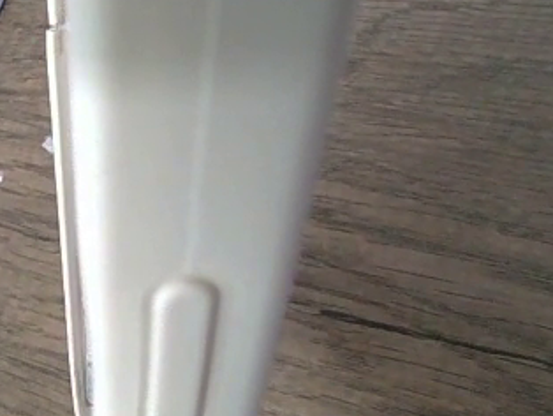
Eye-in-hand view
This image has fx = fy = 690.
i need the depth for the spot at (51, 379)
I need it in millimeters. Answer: 206 mm.
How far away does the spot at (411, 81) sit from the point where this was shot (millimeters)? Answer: 209 mm.
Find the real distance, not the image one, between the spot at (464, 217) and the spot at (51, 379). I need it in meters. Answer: 0.131 m.
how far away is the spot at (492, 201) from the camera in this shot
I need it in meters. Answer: 0.191 m.
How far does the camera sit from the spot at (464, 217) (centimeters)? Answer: 19.1 cm.
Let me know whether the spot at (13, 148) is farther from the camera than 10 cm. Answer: Yes.
